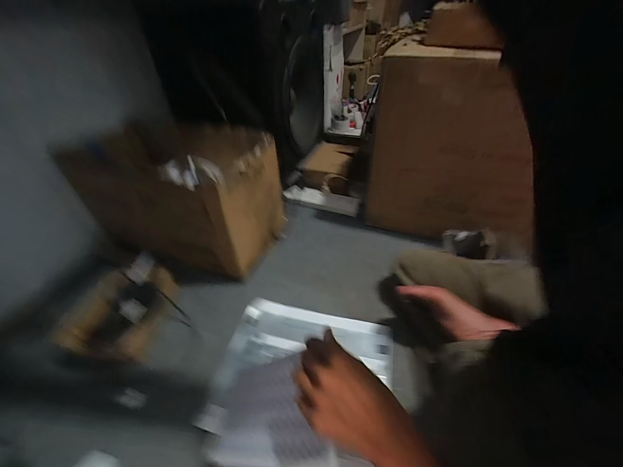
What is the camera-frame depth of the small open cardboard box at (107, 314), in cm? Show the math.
Edge pixels: (165, 268), (80, 357)
Physical size across the line of sight ≈ 30.1 cm
Apparent size = sqrt((165 - 80)^2 + (357 - 268)^2) = 123 px
Focal length ≈ 270 px
Distance = focal length * physical size / apparent size = 270 * 30.1 / 123 = 66.1 cm
